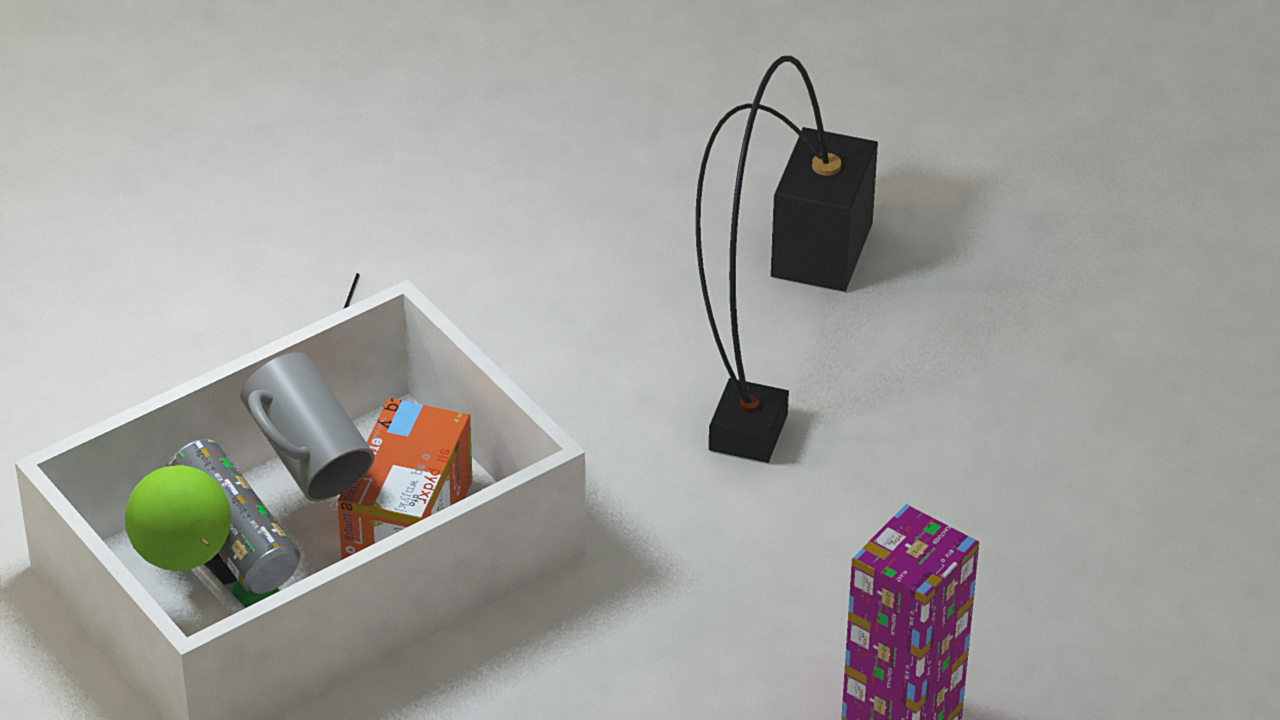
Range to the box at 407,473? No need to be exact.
about 299 cm

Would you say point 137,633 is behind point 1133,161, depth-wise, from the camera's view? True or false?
false

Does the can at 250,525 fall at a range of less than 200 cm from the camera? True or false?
false

